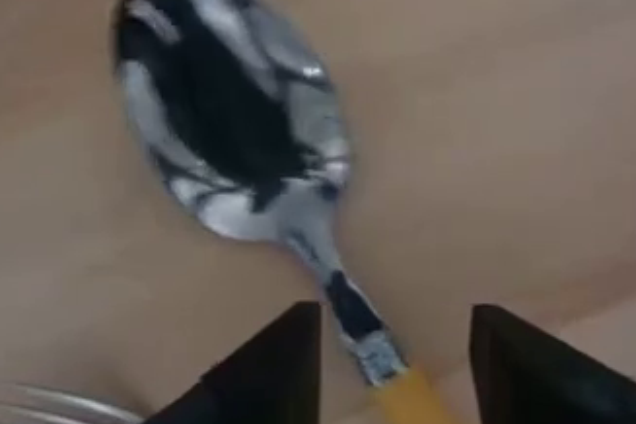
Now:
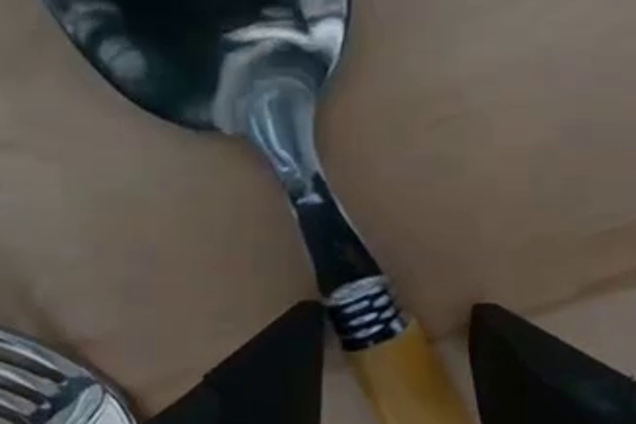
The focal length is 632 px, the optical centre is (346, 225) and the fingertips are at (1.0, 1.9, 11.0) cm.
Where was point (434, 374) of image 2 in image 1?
[437, 403]
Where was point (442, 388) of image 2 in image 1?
[444, 414]
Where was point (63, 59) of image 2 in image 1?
[154, 207]
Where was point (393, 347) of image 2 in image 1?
[403, 382]
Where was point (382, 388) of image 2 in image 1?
[394, 417]
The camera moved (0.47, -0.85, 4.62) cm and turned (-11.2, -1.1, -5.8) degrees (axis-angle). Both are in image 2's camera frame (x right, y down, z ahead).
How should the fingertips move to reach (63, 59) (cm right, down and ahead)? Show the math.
Match in image 1: (154, 207)
Lens distortion: small
Corrected for the turn = (154, 207) rotated by (11.2, 1.1, 5.8) degrees = (171, 62)
Shift in x = 171 - 63 = 108 px
Pixels from centre = 171 - 346 = -175 px
Depth = (focal length × move right - pixels from centre × move ahead) / shift = (632 × 0.47 - (-175) × 4.62) / 108 = (297.04 - (-808.5)) / 108 = 1105.54 / 108 = 10.2 cm
Right of the camera = (x - centre x) × depth / focal length = (63 - 346) × 10.2 / 632 = -4.6 cm
Down from the camera = (y - centre y) × depth / focal length = (59 - 225) × 10.2 / 632 = -2.7 cm
Offset = (right, down, depth) - fingertips = (-4.6, -2.7, 10.2) - (1.0, 1.9, 11.0) = (-5.6, -4.6, -0.8) cm
Between the fingers? no
